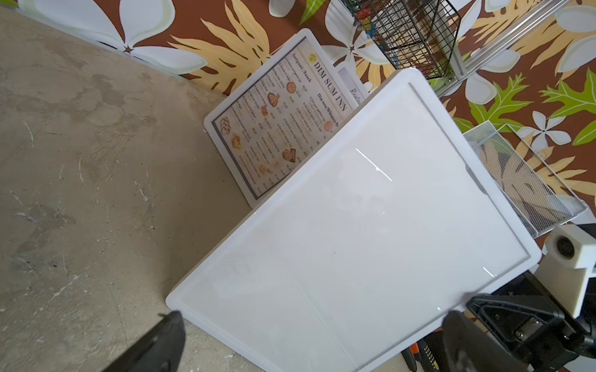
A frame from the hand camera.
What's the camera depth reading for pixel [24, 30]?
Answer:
about 32.1 centimetres
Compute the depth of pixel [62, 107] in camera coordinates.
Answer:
about 30.8 centimetres
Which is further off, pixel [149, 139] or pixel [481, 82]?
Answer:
pixel [481, 82]
